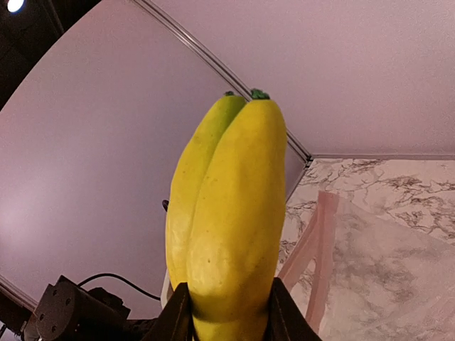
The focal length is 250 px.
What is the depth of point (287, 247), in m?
0.67
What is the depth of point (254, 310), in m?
0.07
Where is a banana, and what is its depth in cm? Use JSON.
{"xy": [240, 205], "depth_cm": 7.1}
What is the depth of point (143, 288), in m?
0.72
